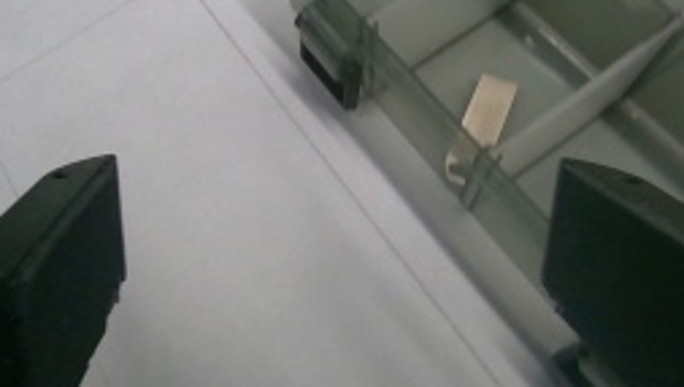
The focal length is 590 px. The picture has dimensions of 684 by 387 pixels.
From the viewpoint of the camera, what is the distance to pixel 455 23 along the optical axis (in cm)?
19.2

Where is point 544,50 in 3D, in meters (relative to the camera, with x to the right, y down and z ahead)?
(0.067, -0.048, 0.200)

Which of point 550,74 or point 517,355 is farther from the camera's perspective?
point 550,74

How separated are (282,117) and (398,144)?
0.040 metres

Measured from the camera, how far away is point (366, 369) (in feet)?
0.557

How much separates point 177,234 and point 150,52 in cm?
7.1

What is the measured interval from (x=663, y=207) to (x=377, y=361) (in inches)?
4.05

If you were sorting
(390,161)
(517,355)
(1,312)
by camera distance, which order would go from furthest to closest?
(390,161) → (517,355) → (1,312)

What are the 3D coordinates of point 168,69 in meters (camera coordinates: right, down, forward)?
(-0.062, -0.045, 0.205)

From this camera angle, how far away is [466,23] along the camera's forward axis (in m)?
0.197

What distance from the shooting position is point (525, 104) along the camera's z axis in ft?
0.639

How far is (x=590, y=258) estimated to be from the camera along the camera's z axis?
0.093m

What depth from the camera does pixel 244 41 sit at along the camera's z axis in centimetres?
20.7

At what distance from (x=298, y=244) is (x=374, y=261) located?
0.023m

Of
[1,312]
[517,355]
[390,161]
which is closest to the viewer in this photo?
[1,312]

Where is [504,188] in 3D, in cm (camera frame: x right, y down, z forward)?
(3.8, -0.1, 14.6)

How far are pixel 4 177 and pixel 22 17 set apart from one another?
0.067m

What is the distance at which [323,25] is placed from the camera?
0.169m

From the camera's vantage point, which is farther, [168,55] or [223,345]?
[168,55]

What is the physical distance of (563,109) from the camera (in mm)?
147

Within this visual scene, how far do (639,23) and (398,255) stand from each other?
0.093m

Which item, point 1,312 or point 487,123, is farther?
point 487,123

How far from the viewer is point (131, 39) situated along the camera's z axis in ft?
0.687
